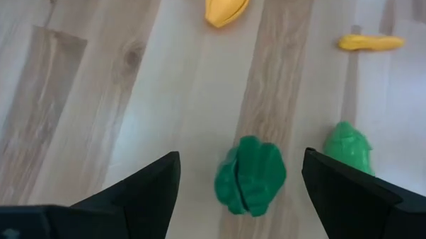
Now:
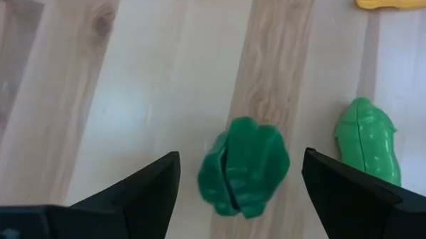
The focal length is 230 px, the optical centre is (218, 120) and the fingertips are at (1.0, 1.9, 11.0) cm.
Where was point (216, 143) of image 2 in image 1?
[227, 156]
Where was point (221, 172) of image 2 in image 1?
[234, 179]
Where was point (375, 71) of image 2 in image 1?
[355, 100]
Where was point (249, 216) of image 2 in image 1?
[255, 214]
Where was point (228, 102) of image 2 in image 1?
[235, 122]
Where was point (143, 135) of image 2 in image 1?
[166, 148]
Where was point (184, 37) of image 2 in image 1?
[200, 69]
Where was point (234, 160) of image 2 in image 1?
[243, 169]
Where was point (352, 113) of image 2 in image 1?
[336, 134]
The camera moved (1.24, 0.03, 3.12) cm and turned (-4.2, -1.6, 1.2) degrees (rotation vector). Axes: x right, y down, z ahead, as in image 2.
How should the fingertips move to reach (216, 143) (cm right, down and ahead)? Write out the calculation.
Match in image 1: (227, 156)
Lens distortion: small
With the camera's turn undone = (227, 156) rotated by (4.2, 1.6, -1.2) degrees = (234, 139)
Shift in x = 234 - 216 = 18 px
Pixels from centre = 234 - 218 = 16 px
Depth = (focal length × move right - pixels from centre × move ahead) / shift = (230 × 1.24 - 16 × 3.12) / 18 = (285.2 - 49.92) / 18 = 235.28 / 18 = 13.1 cm
Right of the camera = (x - centre x) × depth / focal length = (216 - 218) × 13.1 / 230 = -0.1 cm
Down from the camera = (y - centre y) × depth / focal length = (143 - 120) × 13.1 / 230 = 1.3 cm
From the fingertips = (right, down, depth) - fingertips = (-0.1, 1.3, 13.1) - (1.0, 1.9, 11.0) = (-1.1, -0.6, 2.1) cm
Between the fingers? no
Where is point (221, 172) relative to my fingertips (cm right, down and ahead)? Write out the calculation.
Match in image 1: (234, 179)
Lens distortion: small
With the camera's turn undone = (234, 179) rotated by (4.2, 1.6, -1.2) degrees = (241, 161)
Shift in x = 241 - 221 = 20 px
Pixels from centre = 241 - 218 = 23 px
Depth = (focal length × move right - pixels from centre × move ahead) / shift = (230 × 1.24 - 23 × 3.12) / 20 = (285.2 - 71.76) / 20 = 213.44 / 20 = 10.7 cm
Right of the camera = (x - centre x) × depth / focal length = (221 - 218) × 10.7 / 230 = 0.1 cm
Down from the camera = (y - centre y) × depth / focal length = (172 - 120) × 10.7 / 230 = 2.4 cm
From the fingertips = (right, down, depth) - fingertips = (0.1, 2.4, 10.7) - (1.0, 1.9, 11.0) = (-0.9, 0.5, -0.3) cm
Between the fingers? yes
